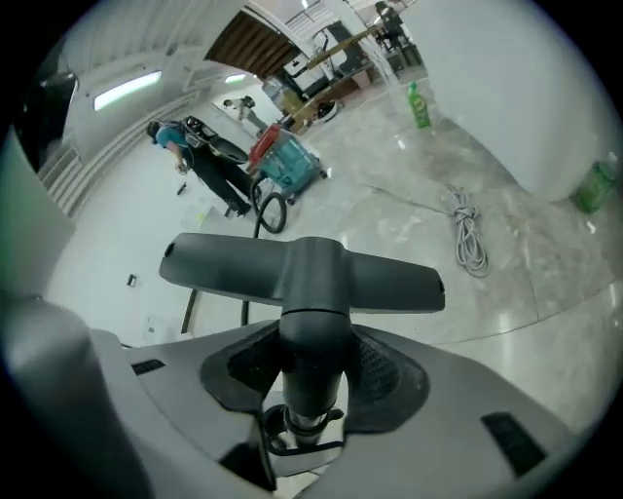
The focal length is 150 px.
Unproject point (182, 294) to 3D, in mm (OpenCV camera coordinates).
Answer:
(-2185, 704, 1897)

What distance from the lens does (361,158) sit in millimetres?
745

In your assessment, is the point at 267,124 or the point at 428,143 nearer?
the point at 428,143

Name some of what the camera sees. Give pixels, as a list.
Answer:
- nozzle (304,269)

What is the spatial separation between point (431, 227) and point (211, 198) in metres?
3.487

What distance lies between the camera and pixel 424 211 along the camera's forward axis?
0.409 m

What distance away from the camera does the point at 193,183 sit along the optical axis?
2.285 m

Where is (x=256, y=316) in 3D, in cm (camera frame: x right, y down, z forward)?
(-31.2, 34.2, 72.1)

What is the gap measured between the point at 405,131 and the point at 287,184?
79.4 cm

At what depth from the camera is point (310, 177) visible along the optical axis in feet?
2.971

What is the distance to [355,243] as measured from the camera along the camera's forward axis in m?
0.539

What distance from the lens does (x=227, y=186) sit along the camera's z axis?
1504 mm

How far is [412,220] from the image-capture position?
0.429 meters

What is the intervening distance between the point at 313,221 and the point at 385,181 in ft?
1.299

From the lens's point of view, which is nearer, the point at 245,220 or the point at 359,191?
the point at 359,191

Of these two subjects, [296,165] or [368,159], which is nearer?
[368,159]

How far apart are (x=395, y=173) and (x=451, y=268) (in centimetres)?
44.9

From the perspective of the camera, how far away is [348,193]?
0.681 metres
